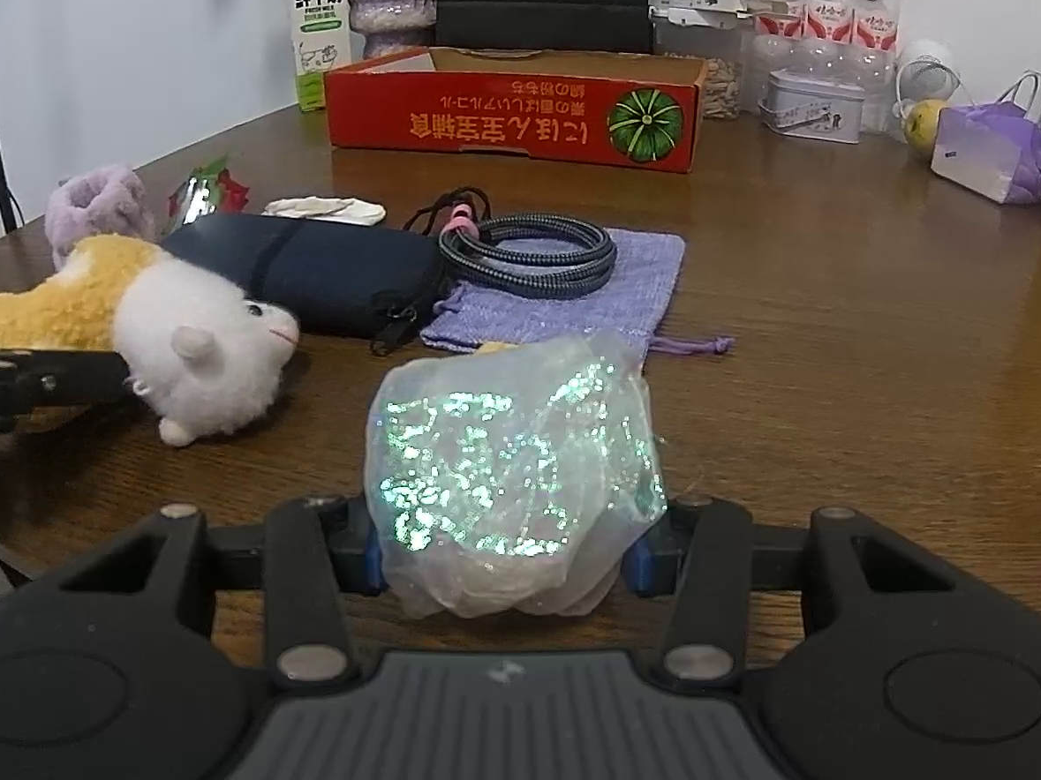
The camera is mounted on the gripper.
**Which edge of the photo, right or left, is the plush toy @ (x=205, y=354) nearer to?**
Left.

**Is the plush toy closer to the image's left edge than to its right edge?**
Yes.

